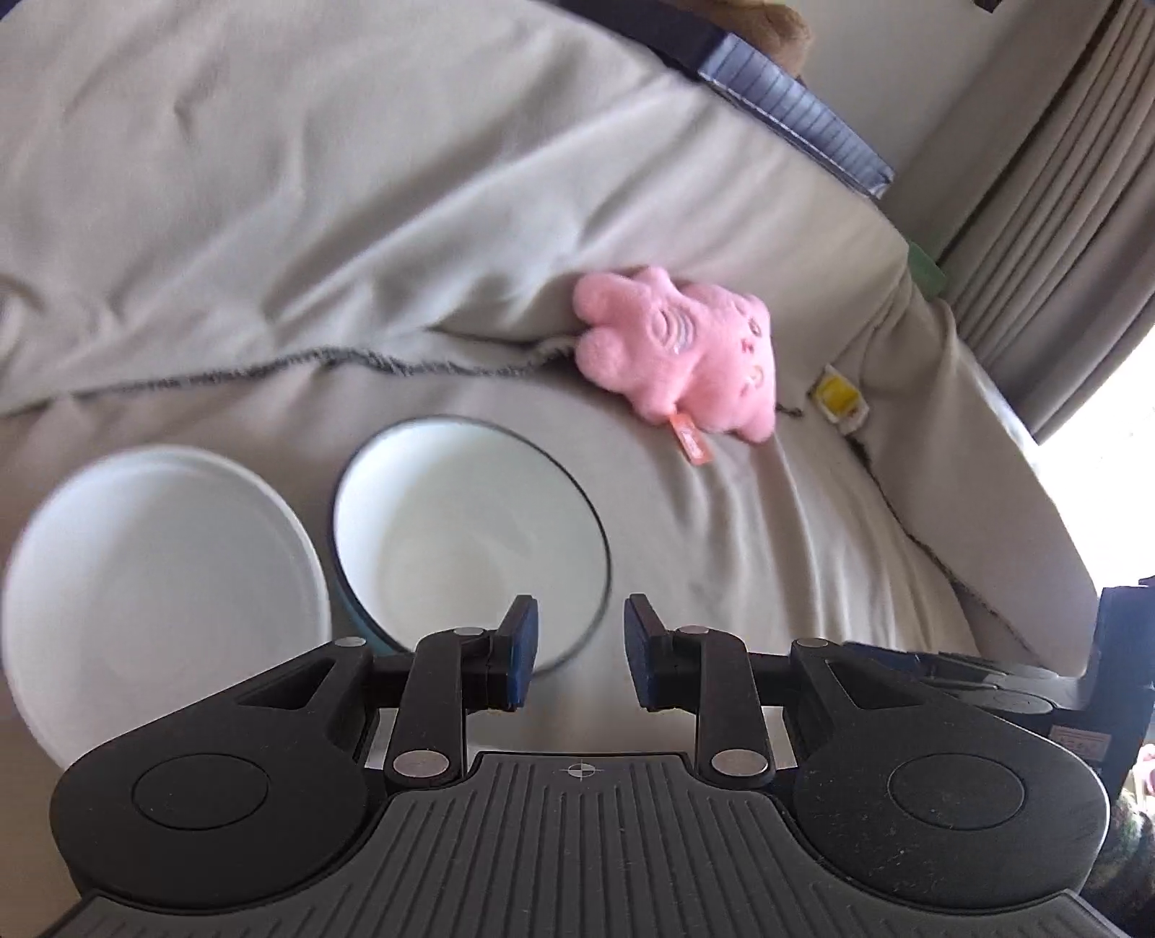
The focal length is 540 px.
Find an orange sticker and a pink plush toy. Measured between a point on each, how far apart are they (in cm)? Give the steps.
Orange sticker: pixel (695, 447), depth ≈ 47.5 cm
Pink plush toy: pixel (691, 350), depth ≈ 45.1 cm
Offset across the image ≈ 8.4 cm
Depth offset = 47.5 − 45.1 = 2.4 cm
Straight-line distance = √(offset across the image² + depth offset²) = √(8.4² + 2.4²) = 8.7 cm
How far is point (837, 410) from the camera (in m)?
0.719
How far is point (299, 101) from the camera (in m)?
0.226
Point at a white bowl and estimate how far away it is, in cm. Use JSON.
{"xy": [455, 516], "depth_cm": 28.4}
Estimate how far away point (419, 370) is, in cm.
39.0
